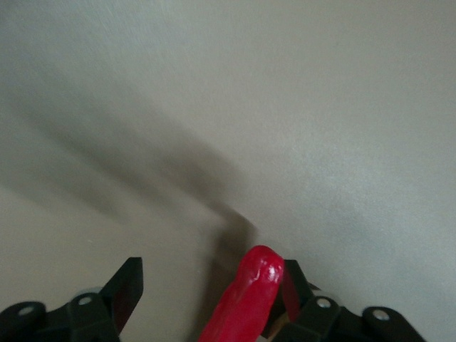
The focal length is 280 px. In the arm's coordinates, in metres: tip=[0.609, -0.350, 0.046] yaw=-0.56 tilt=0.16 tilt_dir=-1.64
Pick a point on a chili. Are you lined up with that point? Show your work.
Chili: at (245, 300)
Where the gripper would land: (211, 239)
Offset right in the picture ≈ 0.021 m
Offset up in the picture ≈ -0.026 m
Picture right, in the arm's axes = (cos(yaw), sin(yaw)) = (cos(-0.56), sin(-0.56)) = (0.847, -0.531)
Picture up, in the arm's axes = (-sin(yaw), cos(yaw)) = (0.531, 0.847)
Move = offset right × picture right + offset up × picture up = 0.021 × (0.847, -0.531) + (-0.026) × (0.531, 0.847) = (0.004, -0.033) m
New position = tip + move = (0.609, -0.350) + (0.004, -0.033) = (0.613, -0.383) m
Distance to move = √(0.004² + (-0.033)²) = 0.033 m
Lined up (within 0.02 m)? 0.033 ≥ 0.02, so no
